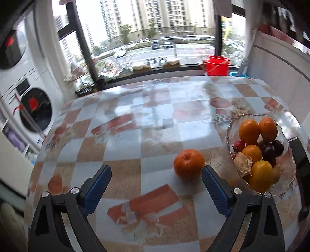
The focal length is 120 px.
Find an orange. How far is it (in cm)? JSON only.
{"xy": [189, 163], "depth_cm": 13.3}
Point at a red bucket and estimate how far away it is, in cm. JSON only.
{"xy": [217, 65], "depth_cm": 104.5}
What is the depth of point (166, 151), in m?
0.181
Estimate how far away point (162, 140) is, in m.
0.197
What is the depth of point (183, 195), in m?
0.135
